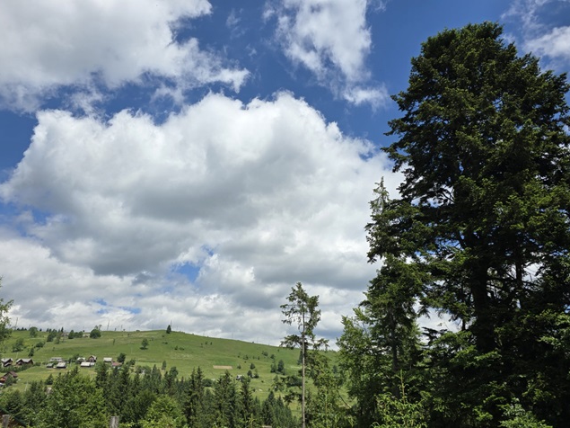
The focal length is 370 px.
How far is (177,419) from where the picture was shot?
36.1 m

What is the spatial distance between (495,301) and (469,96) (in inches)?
351

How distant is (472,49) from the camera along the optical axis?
57.9ft

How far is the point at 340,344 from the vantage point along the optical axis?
80.4ft

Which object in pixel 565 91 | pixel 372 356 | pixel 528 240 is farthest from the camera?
pixel 372 356

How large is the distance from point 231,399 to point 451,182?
70.9 meters

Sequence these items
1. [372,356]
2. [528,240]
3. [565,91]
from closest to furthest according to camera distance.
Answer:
1. [528,240]
2. [565,91]
3. [372,356]

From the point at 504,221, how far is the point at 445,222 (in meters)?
3.40

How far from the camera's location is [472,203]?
15163mm

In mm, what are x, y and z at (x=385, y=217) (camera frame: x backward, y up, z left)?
(-18927, -167, -5154)

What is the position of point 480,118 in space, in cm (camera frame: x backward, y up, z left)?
(-1650, 427, -874)

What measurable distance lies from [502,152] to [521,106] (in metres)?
4.00

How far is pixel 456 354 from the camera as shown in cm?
1322

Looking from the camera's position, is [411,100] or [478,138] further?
[411,100]

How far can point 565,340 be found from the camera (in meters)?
11.4

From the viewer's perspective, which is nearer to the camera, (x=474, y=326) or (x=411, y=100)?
(x=474, y=326)

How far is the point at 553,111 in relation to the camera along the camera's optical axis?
17160mm

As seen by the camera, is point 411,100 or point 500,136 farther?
point 411,100

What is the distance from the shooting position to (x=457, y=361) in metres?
13.1

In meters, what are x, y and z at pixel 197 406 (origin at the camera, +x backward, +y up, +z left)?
(-68.18, -35.69, 16.15)

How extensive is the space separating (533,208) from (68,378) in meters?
35.7

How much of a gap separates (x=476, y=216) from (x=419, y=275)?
3572 mm

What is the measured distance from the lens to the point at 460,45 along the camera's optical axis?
59.7 feet
